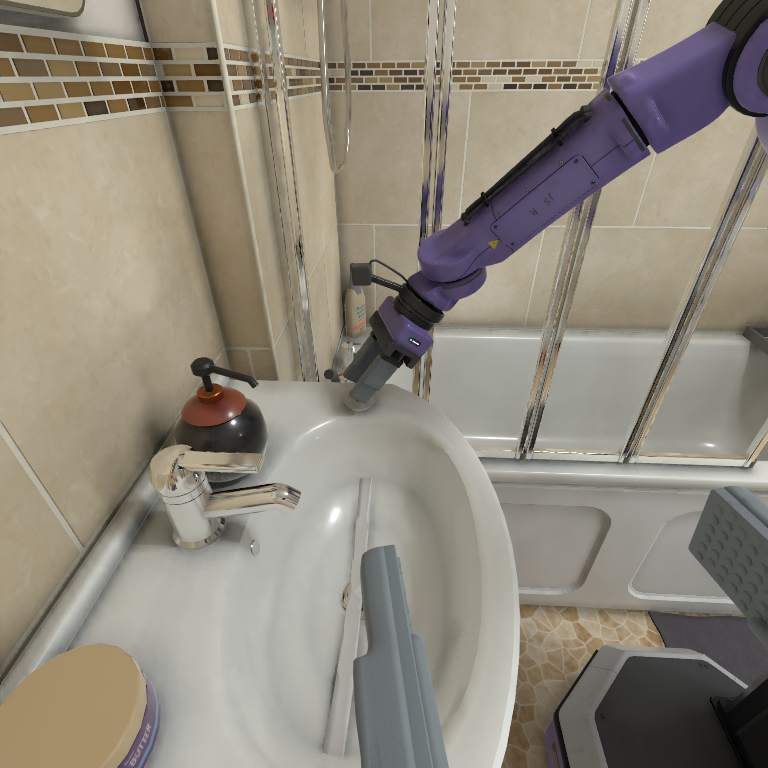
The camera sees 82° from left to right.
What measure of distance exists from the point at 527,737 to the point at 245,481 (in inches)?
40.76

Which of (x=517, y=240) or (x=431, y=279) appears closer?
(x=517, y=240)

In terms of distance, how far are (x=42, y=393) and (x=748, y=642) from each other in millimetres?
1714

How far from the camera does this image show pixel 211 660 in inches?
14.47

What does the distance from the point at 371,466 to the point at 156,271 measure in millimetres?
383

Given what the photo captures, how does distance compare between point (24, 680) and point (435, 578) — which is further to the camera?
point (435, 578)

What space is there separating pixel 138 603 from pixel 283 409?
0.299 metres

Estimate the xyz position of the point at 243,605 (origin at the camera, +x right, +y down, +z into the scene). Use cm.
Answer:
(-14.1, 22.3, 44.1)

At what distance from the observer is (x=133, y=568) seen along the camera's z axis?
1.428 feet

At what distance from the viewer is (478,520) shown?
483 millimetres

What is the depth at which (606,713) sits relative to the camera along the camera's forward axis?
0.882m

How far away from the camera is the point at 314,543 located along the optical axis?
1.895ft

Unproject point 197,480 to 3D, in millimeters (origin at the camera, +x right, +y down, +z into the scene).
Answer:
(-177, 92, 416)

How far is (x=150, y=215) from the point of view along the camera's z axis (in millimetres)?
520

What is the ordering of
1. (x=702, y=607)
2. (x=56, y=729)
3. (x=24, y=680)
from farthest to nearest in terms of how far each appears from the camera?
(x=702, y=607), (x=24, y=680), (x=56, y=729)

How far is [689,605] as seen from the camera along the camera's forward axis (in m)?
1.266

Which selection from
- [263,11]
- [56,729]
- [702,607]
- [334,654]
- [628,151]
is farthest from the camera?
[702,607]

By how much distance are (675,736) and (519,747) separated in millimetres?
354

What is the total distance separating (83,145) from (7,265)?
0.500ft

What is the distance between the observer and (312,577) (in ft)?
1.795

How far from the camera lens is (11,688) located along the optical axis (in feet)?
1.085

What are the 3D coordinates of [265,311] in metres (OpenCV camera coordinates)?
(-0.188, -0.115, 0.696)

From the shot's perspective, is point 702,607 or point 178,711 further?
point 702,607
